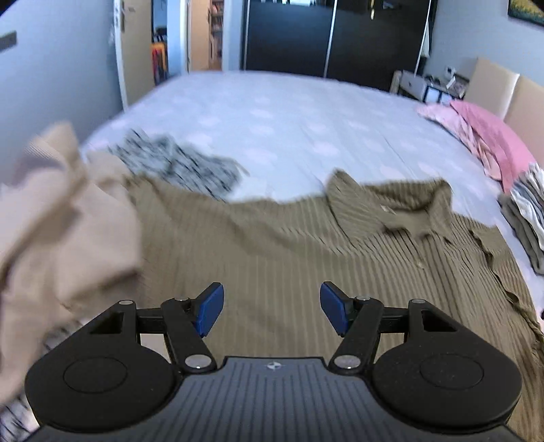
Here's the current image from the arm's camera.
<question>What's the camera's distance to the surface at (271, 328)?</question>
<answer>27.3cm</answer>
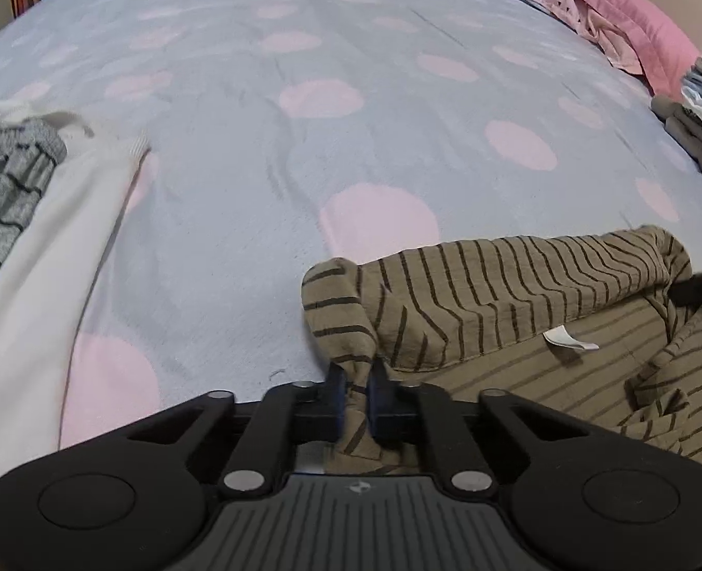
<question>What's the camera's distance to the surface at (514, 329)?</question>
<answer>17.3cm</answer>
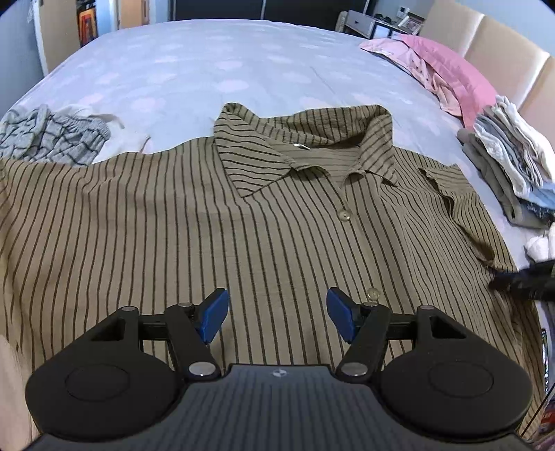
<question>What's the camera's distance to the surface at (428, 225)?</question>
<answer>32.9cm</answer>
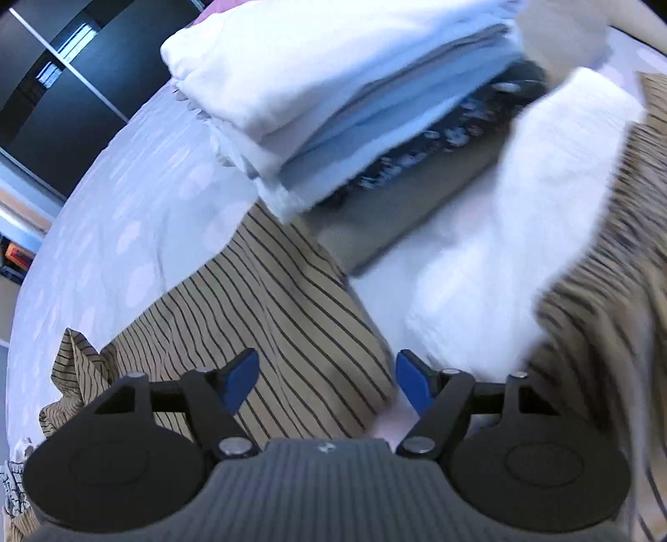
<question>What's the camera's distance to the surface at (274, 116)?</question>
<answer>13.8cm</answer>
